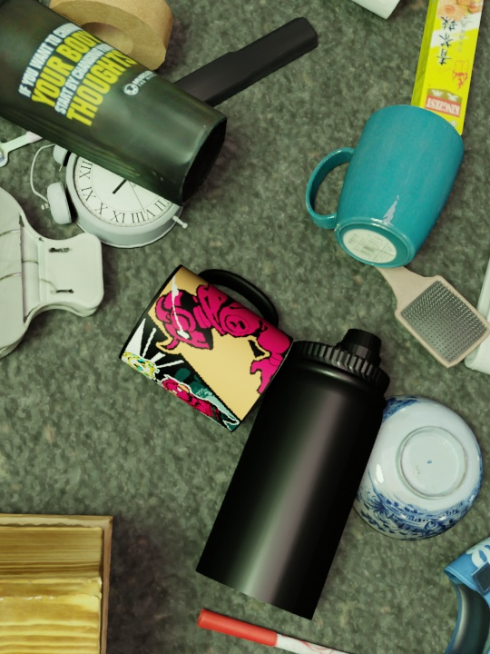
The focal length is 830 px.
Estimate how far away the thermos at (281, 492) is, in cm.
59.5
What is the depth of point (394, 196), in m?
0.61
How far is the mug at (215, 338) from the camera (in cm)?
61.5
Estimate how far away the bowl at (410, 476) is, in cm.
62.8
